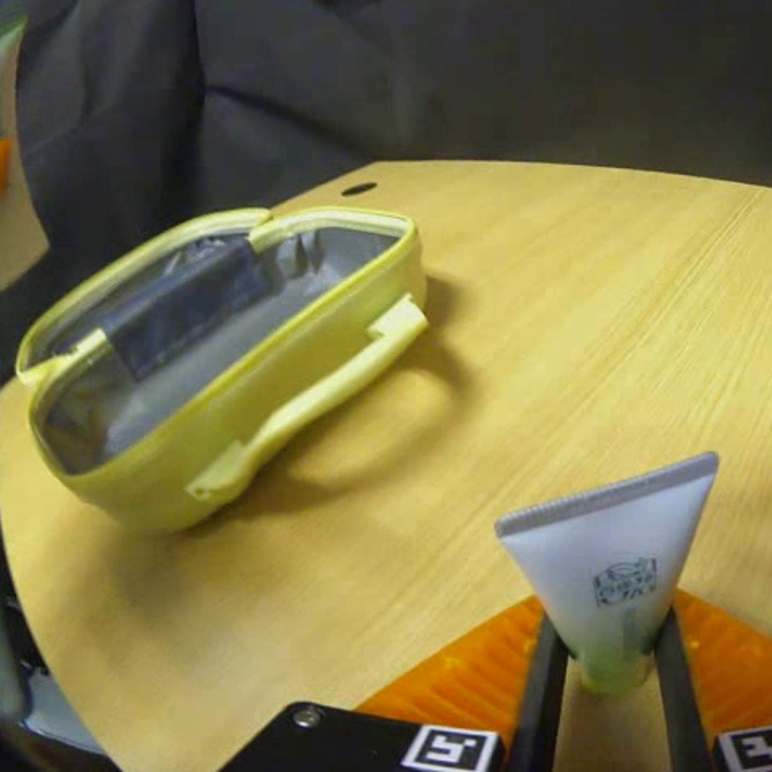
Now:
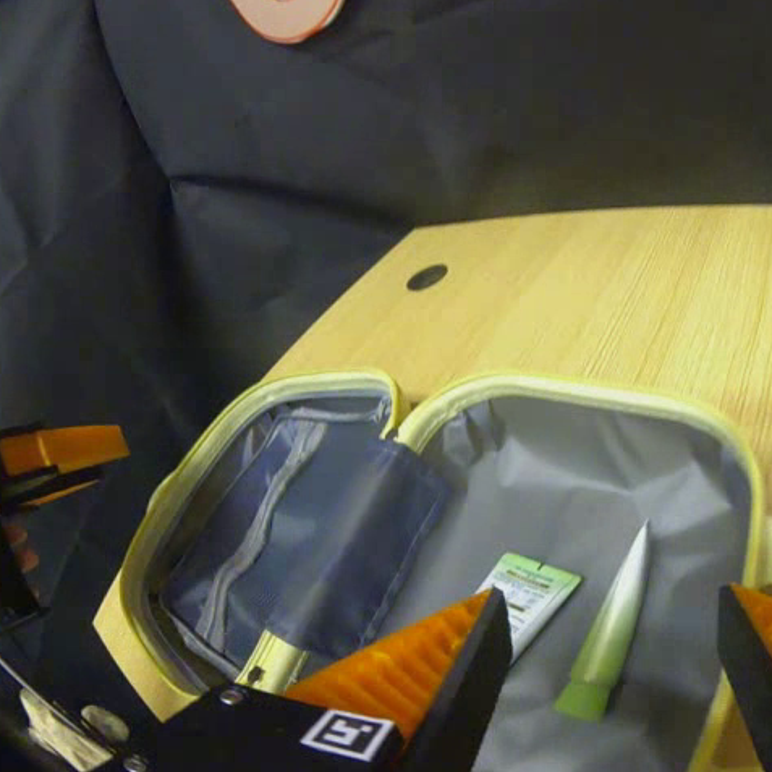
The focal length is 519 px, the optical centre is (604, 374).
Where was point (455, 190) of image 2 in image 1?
[405, 130]
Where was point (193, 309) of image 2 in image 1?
[190, 201]
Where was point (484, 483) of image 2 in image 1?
[293, 298]
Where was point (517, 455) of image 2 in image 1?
[323, 283]
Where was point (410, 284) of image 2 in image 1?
[344, 192]
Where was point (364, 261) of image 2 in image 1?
[326, 179]
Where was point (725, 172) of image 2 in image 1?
[598, 130]
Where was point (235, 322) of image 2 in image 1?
hidden
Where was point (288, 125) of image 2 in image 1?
[302, 61]
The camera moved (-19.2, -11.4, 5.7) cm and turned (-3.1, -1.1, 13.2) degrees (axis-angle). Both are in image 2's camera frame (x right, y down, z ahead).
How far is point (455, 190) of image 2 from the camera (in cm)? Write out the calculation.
Same point in image 1: (405, 130)
Lens distortion: too large to triangulate
Estimated depth ~ 57.1 cm
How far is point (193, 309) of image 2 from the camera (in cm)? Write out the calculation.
Same point in image 1: (190, 201)
Lens distortion: too large to triangulate
Estimated depth ~ 70.3 cm
